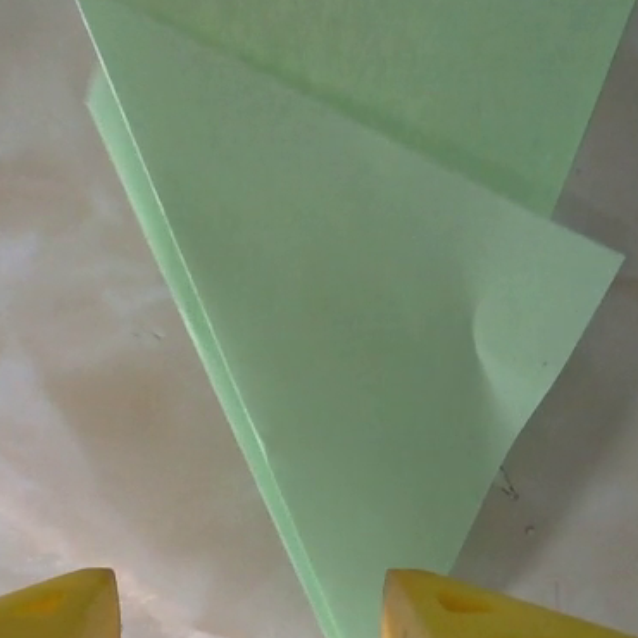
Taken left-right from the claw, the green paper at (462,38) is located 1.7 inches right.
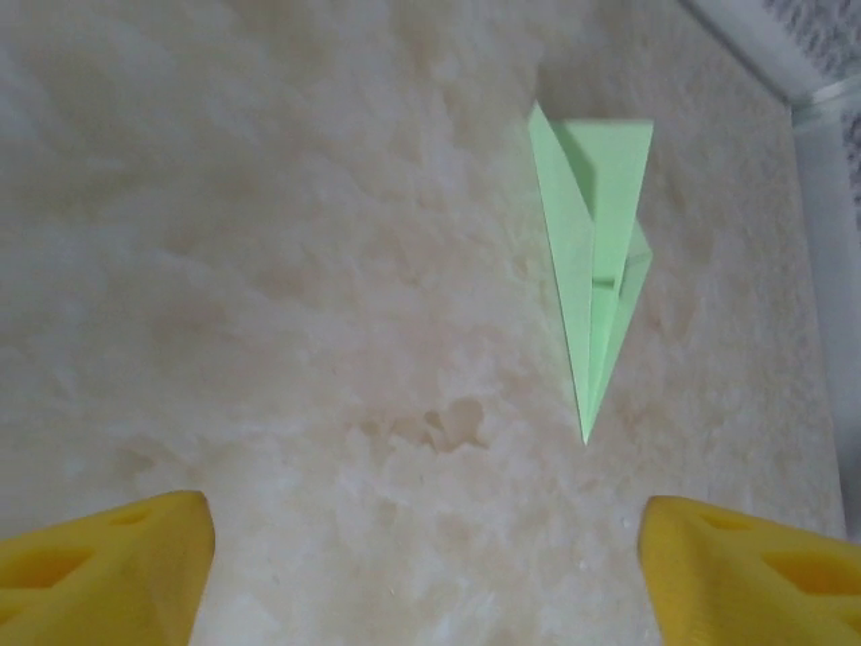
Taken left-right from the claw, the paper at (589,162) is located 3.9 inches right.
